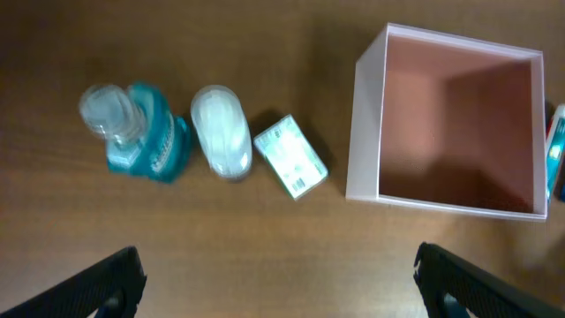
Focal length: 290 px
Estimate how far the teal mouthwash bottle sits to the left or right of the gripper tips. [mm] 109 left
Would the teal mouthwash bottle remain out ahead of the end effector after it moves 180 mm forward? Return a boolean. false
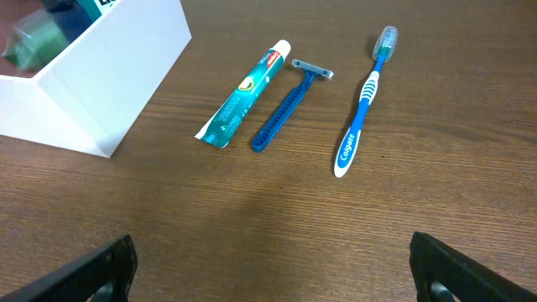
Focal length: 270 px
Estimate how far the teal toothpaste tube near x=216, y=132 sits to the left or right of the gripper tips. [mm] 46 left
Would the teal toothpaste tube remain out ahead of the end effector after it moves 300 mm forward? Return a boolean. false
